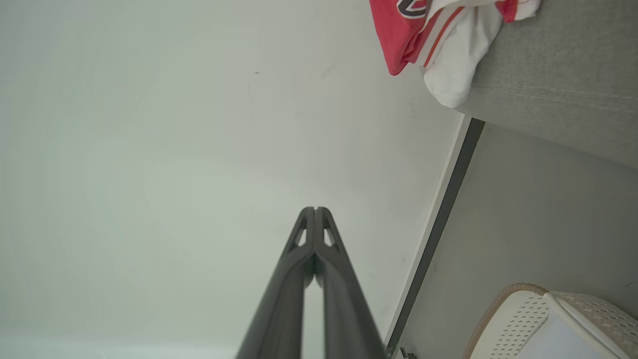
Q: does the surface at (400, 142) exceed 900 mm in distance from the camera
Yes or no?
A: No
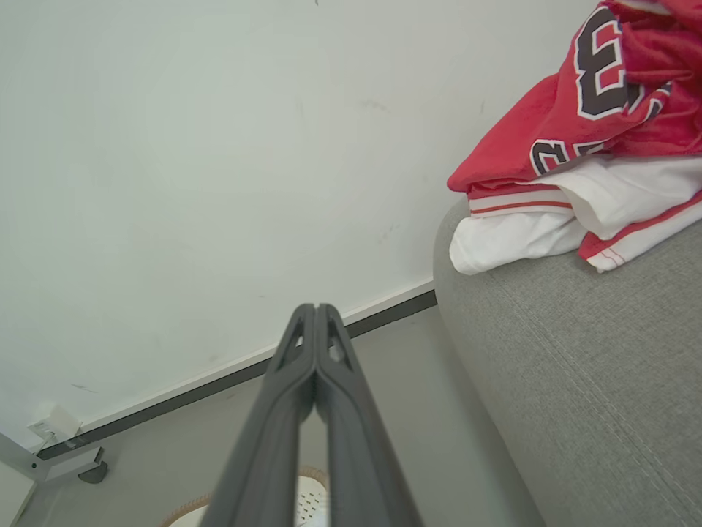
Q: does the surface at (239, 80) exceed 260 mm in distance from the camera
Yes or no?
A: Yes
